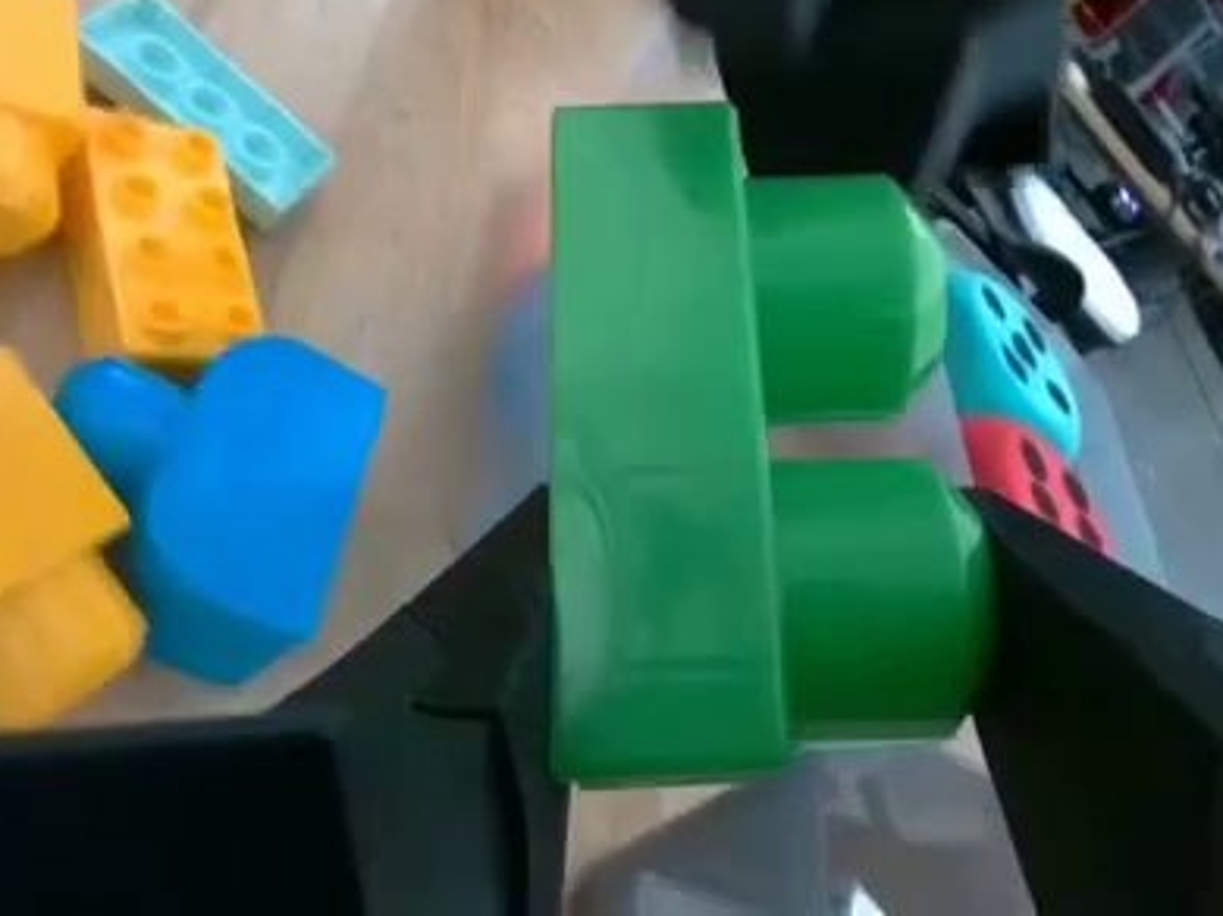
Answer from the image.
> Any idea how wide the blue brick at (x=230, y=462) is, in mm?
About 51 mm, judging by the image.
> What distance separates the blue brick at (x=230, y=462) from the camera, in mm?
The camera is 190 mm from the blue brick at (x=230, y=462).
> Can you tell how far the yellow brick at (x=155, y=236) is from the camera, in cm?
Estimated at 21.1 cm.
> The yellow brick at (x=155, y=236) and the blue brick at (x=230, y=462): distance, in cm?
Estimated: 5.6 cm.
